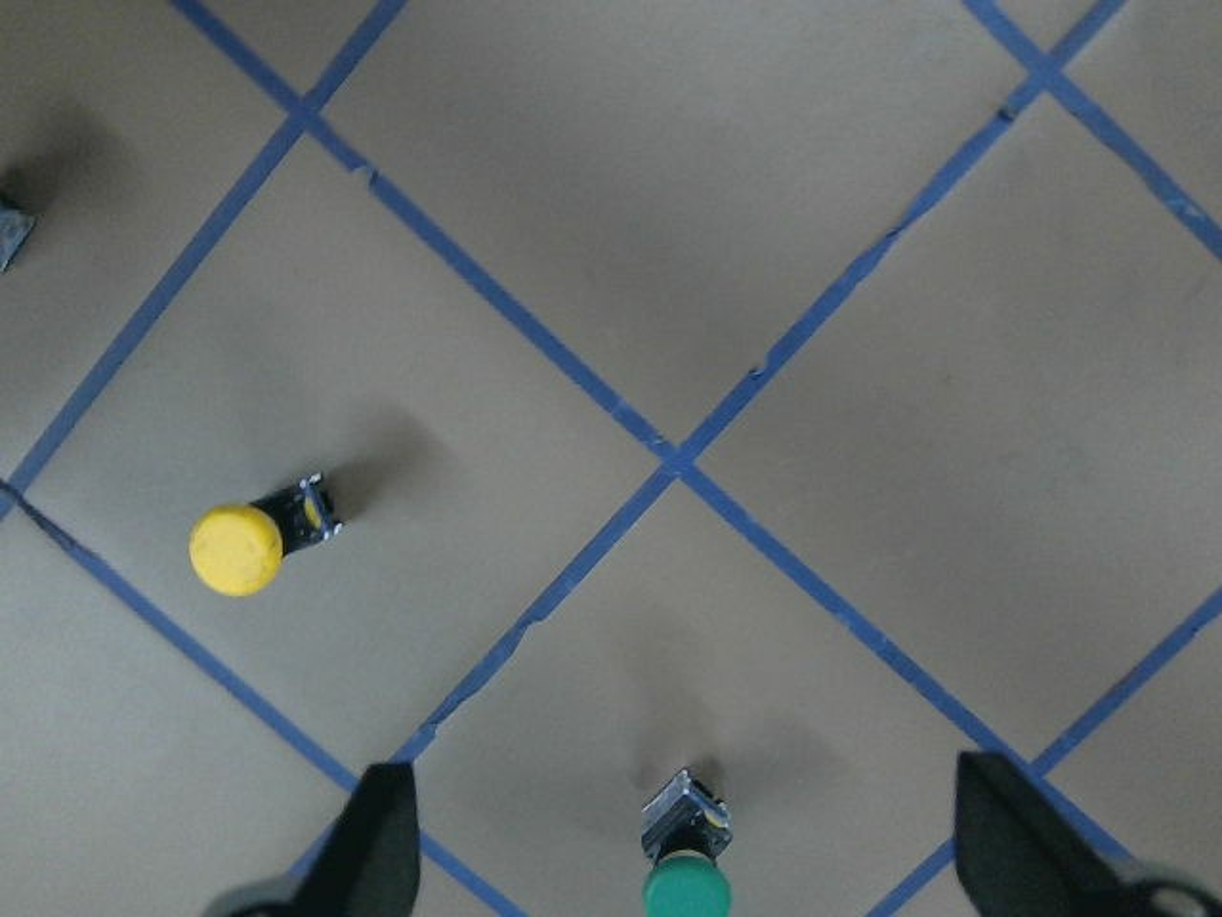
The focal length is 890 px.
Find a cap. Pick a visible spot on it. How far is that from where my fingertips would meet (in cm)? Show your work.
Where the fingertips would meet: at (680, 778), depth ~ 16.0 cm
Cap: at (235, 549), depth ~ 36.7 cm
Ahead = object depth - fingertip depth = 36.7 - 16.0 = 20.7 cm
Right of the fingertips ~ -16.8 cm
Down from the fingertips ~ -2.0 cm
Total distance = sqrt(ahead**2 + right**2 + down**2) = sqrt(20.7**2 + (-16.8)**2 + (-2.0)**2) = 26.7 cm
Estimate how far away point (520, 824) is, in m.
0.461
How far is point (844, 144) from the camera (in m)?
0.403
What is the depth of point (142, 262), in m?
0.427
